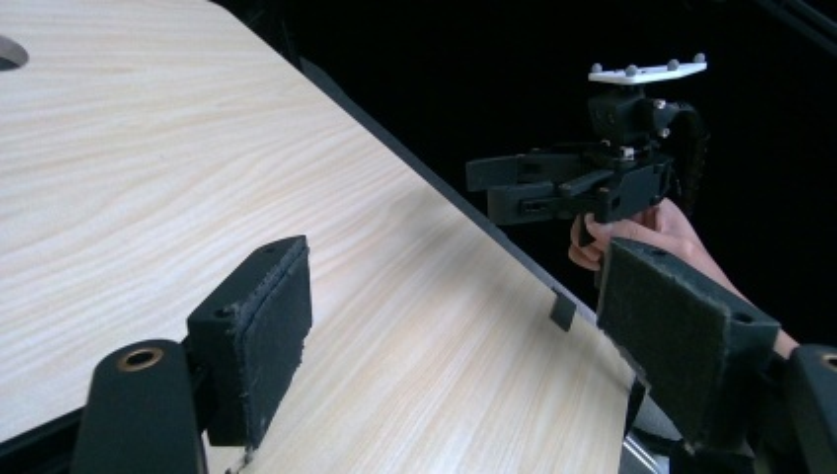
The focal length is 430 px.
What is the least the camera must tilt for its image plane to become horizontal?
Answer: 53 deg
